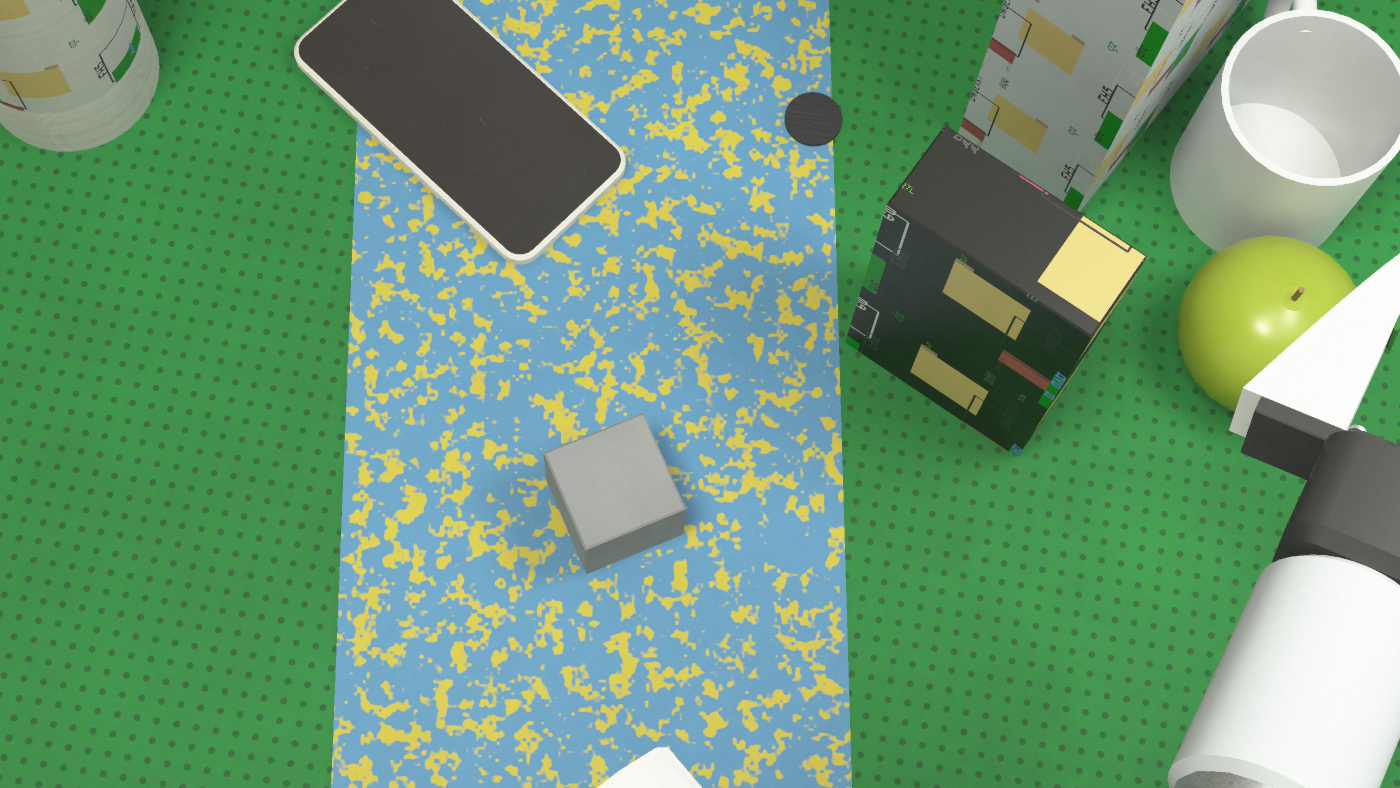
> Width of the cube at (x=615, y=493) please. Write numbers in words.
Five centimetres.
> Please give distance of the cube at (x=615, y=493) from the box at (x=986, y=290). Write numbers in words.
Seventeen centimetres.
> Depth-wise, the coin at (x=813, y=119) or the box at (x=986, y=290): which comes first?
The box.
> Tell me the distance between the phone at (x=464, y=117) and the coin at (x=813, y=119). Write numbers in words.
Fifteen centimetres.
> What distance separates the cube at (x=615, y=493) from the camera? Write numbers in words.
Ninety centimetres.
